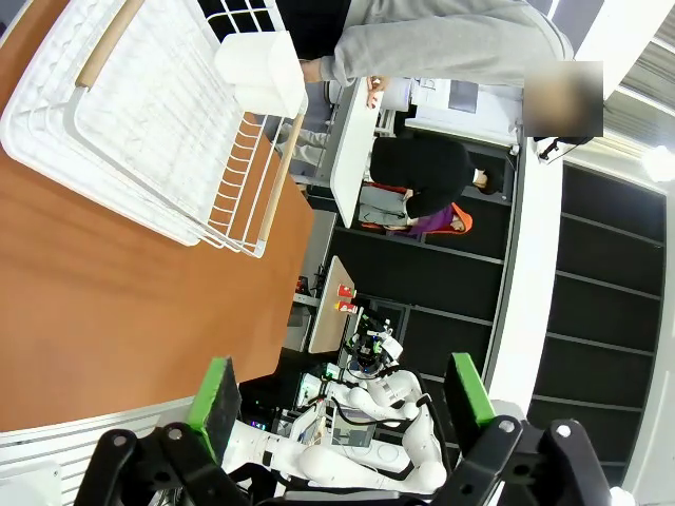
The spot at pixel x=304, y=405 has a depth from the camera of 2.09 m.
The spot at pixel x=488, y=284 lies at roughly 4.31 m from the camera.
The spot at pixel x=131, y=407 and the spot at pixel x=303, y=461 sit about 0.61 m from each other.
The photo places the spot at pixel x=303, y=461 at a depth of 0.97 m.
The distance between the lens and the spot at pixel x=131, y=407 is 0.52 m.
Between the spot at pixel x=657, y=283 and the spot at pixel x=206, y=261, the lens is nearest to the spot at pixel x=206, y=261.
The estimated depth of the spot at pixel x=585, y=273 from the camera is 3.97 m.
